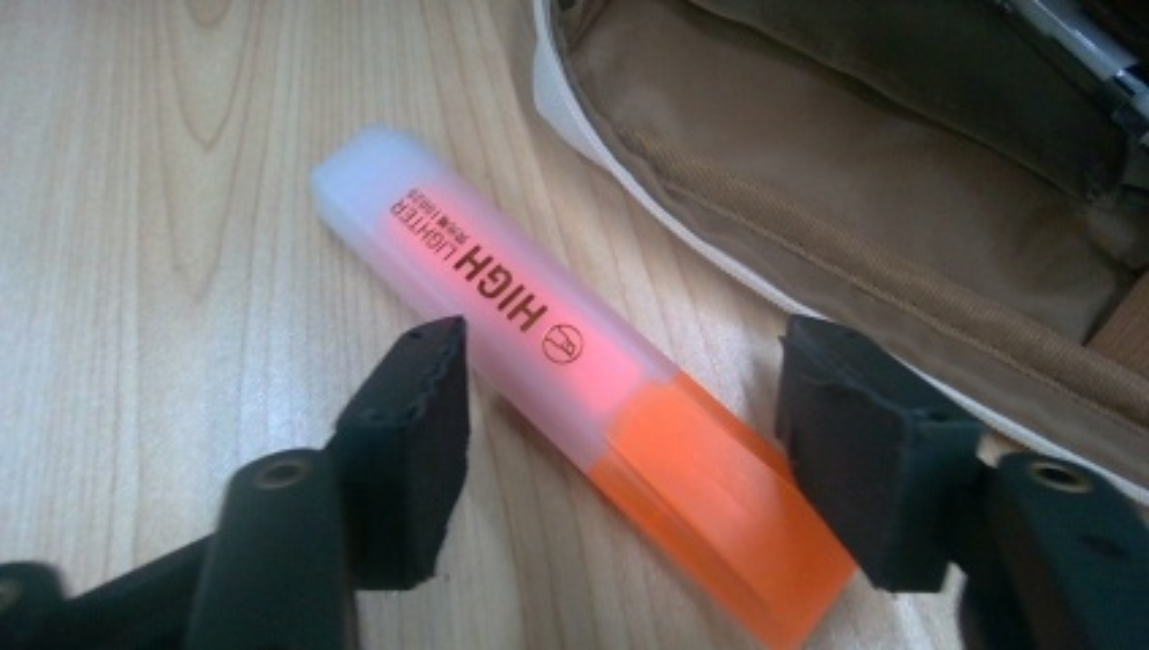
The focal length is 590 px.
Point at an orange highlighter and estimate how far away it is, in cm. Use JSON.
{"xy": [673, 456], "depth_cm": 9.5}
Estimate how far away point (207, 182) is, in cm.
13.4
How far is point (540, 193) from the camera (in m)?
0.128
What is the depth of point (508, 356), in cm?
10.4
